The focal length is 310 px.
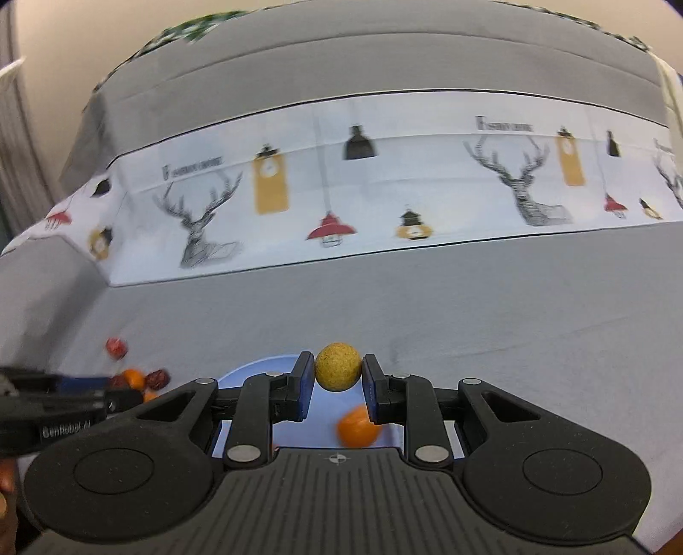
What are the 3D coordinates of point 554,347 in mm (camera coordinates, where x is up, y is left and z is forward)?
(-69, -244, 296)

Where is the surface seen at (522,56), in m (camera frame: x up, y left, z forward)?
(0.474, -0.384, 0.453)

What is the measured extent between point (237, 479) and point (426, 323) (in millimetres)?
333

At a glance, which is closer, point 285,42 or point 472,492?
point 472,492

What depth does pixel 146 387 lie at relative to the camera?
326 mm

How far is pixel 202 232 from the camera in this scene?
56.3 cm

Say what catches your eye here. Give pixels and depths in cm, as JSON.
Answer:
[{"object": "yellow ball-shaped fruit", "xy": [337, 367], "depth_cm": 13.4}]

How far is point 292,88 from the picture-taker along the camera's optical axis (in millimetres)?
504

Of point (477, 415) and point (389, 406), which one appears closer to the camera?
point (477, 415)

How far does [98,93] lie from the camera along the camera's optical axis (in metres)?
0.483

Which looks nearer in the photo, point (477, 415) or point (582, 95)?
point (477, 415)

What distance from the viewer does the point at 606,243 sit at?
0.419 m

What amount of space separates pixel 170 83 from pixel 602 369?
0.830 metres

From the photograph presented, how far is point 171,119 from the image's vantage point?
0.511 m

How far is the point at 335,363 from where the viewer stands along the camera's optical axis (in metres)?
0.135

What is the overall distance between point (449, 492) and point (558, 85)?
781mm

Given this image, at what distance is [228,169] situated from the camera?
556 mm

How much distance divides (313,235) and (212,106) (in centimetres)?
32.6
